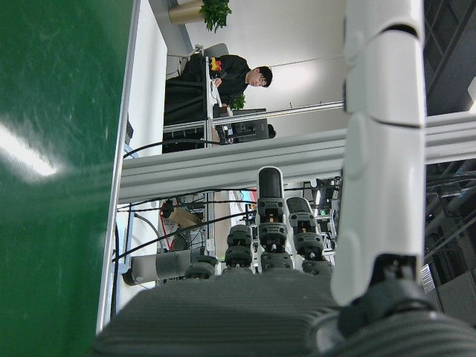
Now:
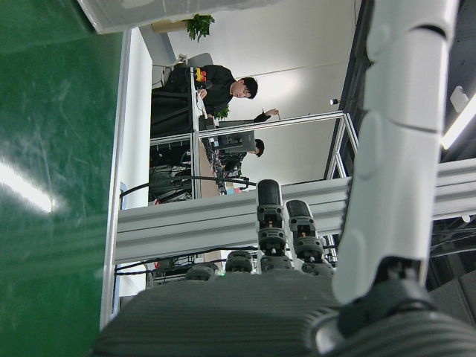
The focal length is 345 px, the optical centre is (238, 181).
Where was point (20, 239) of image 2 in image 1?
[59, 131]
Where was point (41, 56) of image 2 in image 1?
[72, 16]
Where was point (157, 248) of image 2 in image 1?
[163, 188]
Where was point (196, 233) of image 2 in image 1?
[192, 177]
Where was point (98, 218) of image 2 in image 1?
[111, 142]
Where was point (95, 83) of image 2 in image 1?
[110, 44]
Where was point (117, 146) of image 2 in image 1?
[127, 96]
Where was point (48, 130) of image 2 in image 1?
[77, 68]
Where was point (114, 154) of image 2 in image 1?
[125, 101]
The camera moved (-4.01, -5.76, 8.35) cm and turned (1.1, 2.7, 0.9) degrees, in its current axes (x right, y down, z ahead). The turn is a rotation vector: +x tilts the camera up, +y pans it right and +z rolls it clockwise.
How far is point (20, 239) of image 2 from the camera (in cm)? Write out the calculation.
Same point in image 1: (59, 131)
Lens distortion: small
Corrected for the turn = (59, 131) rotated by (-1.1, -2.7, -0.9) degrees = (38, 140)
Disparity in y = 140 - 239 = -99 px
Pixels from centre = 140 - 181 = -41 px
Depth = (focal length * move down - pixels from centre * move ahead) / disparity = (345 * (-5.76) - (-41) * 8.35) / (-99) = (-1987.2 - (-342.35)) / (-99) = -1644.85 / (-99) = 16.6 cm
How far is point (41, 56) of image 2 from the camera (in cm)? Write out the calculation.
Same point in image 1: (72, 16)
Lens distortion: small
Corrected for the turn = (72, 16) rotated by (-1.1, -2.7, -0.9) degrees = (51, 23)
Disparity in y = 23 - 56 = -33 px
Pixels from centre = 23 - 181 = -158 px
Depth = (focal length * move down - pixels from centre * move ahead) / disparity = (345 * (-5.76) - (-158) * 8.35) / (-33) = (-1987.2 - (-1319.3)) / (-33) = -667.9 / (-33) = 20.2 cm
